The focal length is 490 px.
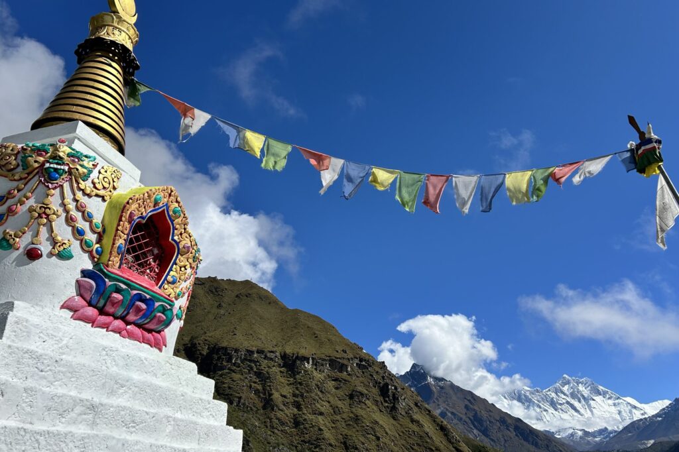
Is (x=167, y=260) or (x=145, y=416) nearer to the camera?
(x=145, y=416)

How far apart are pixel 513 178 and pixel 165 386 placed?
7528mm

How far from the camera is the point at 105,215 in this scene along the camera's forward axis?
7.11m

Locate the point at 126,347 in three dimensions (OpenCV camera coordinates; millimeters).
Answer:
(-2927, 1676, 6809)

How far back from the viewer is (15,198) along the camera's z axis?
665 centimetres

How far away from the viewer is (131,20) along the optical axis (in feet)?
33.8

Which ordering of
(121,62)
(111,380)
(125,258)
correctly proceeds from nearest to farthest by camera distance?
(111,380)
(125,258)
(121,62)

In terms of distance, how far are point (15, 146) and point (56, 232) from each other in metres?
1.49

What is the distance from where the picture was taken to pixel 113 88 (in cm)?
929

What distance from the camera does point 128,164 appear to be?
842 centimetres

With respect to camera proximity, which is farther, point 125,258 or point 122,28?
point 122,28

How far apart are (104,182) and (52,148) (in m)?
0.81

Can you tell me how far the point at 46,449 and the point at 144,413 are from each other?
4.30 ft

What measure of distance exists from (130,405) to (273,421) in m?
77.8

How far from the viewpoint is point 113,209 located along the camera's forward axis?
7.14 metres

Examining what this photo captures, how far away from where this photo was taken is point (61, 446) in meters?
5.21

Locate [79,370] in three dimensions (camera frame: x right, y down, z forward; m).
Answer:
(-3.07, 1.71, 5.85)

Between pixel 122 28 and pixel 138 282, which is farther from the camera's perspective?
pixel 122 28

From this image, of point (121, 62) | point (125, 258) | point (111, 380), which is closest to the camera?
point (111, 380)

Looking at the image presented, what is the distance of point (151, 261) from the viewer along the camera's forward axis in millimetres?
7781

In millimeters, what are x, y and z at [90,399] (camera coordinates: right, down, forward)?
(-2882, 2015, 5723)

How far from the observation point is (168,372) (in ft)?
23.4

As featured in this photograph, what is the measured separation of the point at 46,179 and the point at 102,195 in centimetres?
74
